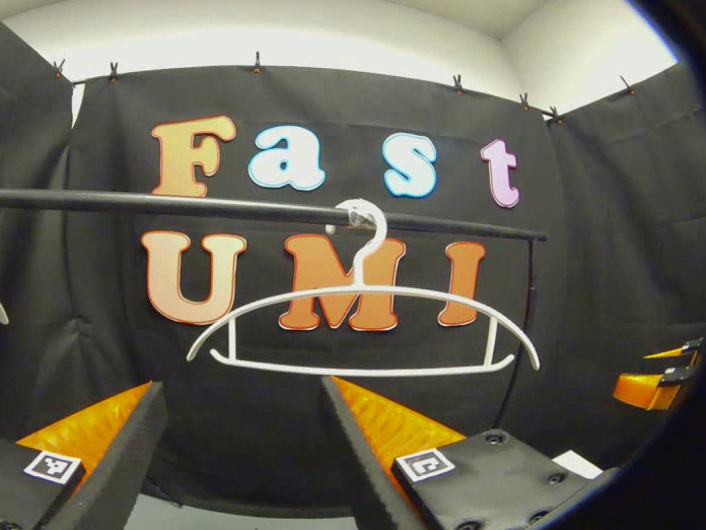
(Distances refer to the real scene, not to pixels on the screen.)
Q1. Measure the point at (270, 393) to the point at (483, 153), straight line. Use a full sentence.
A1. The vector from the point at (270, 393) to the point at (483, 153) has a length of 112.5 centimeters.

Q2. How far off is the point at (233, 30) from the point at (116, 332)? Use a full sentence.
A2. From the point at (116, 332) to the point at (233, 30) it is 141.7 centimeters.

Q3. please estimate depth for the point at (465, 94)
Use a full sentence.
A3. The estimated depth of the point at (465, 94) from the camera is 103.1 centimeters.

